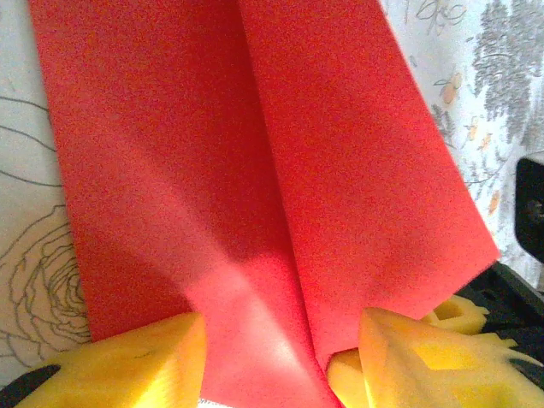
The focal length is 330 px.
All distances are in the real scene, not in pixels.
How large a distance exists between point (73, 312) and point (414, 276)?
0.280ft

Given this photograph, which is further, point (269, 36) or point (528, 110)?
point (528, 110)

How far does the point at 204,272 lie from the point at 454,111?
0.542 ft

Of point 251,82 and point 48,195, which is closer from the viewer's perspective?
point 48,195

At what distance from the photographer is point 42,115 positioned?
2.43 inches

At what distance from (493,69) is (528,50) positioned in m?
0.071

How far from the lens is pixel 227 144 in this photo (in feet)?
0.286

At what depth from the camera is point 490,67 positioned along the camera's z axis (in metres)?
0.204

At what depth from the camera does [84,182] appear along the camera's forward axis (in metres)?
0.068

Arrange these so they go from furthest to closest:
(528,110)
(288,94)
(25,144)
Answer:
1. (528,110)
2. (288,94)
3. (25,144)

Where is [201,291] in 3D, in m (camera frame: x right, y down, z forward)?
(-0.019, 0.024, 0.091)

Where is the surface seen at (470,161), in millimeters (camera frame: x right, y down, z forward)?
(128, -28, 212)

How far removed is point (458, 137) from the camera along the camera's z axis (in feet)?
0.630

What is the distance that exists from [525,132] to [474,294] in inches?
8.92

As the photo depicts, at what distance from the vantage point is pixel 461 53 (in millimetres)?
174

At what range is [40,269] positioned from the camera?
67 mm

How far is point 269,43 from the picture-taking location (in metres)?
0.080

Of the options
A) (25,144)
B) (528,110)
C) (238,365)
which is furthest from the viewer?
(528,110)

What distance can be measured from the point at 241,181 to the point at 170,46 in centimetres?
3.7

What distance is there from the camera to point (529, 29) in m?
0.238

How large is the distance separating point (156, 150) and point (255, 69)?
33mm

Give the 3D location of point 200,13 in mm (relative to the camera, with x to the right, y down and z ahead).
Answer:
(-16, -44, 76)

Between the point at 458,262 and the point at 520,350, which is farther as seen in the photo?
the point at 520,350
